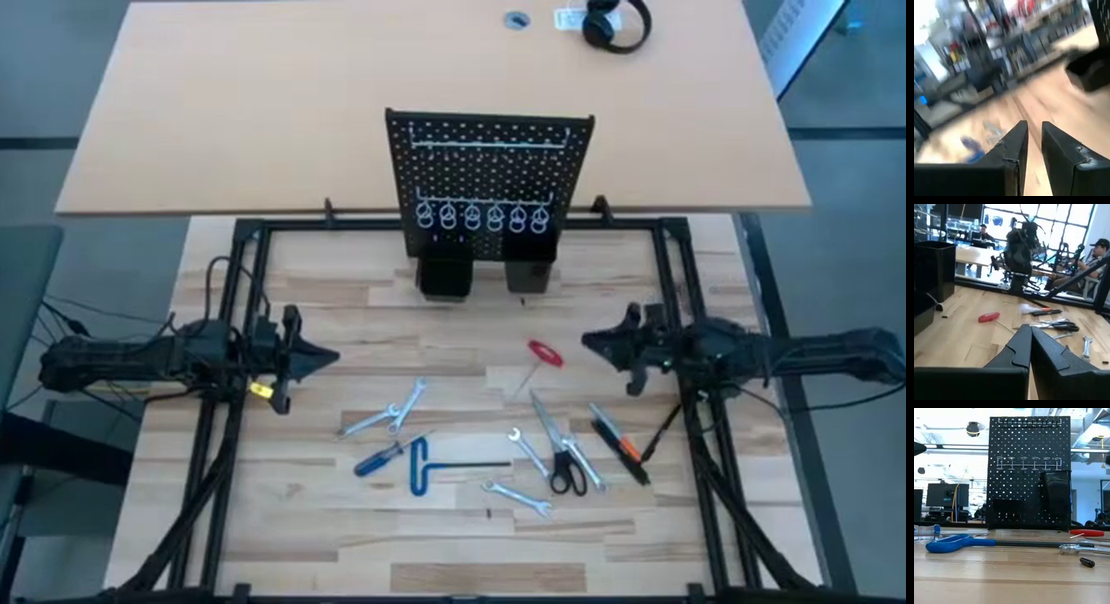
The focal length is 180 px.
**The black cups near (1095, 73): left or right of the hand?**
Relative to the end effector, the black cups near (1095, 73) falls on the right.

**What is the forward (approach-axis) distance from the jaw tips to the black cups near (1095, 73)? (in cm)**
Only counting the approach direction, the black cups near (1095, 73) is forward of the fingertip plane by 22.6 cm.

